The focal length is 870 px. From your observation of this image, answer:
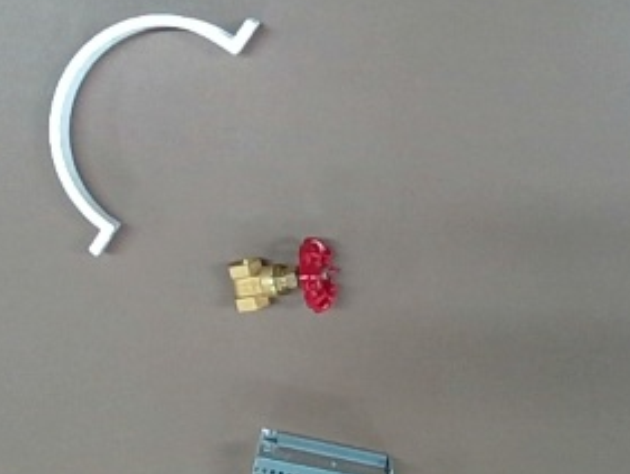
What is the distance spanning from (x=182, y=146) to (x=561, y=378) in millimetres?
326

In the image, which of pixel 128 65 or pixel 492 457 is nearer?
pixel 128 65

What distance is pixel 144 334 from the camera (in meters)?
0.645

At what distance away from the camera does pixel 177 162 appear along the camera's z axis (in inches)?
24.56

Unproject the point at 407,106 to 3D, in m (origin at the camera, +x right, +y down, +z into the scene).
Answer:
(0.065, -0.093, 0.615)

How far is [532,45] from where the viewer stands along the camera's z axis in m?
0.608

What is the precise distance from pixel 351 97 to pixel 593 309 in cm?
23.3

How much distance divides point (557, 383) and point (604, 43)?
0.246 m

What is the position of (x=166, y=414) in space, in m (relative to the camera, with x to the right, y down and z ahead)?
(-0.113, 0.134, 0.655)

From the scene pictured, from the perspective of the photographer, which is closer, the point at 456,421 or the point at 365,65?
the point at 365,65

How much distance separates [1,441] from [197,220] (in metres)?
0.234

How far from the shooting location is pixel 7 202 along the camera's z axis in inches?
24.83

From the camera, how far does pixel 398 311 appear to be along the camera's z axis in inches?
25.16

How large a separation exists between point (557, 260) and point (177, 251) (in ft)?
0.903

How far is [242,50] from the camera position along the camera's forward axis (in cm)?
61.0

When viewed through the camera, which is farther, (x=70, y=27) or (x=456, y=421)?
(x=456, y=421)

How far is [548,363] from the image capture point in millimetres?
644

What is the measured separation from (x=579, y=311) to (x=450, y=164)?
14.4cm

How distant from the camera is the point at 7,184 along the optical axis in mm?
628

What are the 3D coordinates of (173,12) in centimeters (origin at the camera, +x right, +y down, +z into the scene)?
(-10.1, -15.9, 60.8)

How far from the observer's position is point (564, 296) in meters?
0.635
